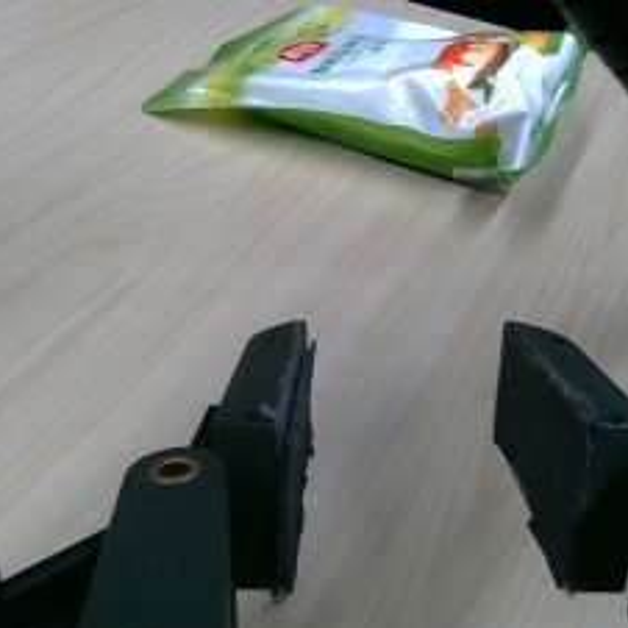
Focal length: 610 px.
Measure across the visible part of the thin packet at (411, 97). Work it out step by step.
Real span ≈ 19.5 cm
Edge pixels: (185, 72), (555, 114)
Span in the image = √((555 − 185)² + (114 − 72)²) = 372 px
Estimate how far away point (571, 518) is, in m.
0.078
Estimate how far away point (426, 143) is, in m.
0.281
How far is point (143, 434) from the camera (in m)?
0.192
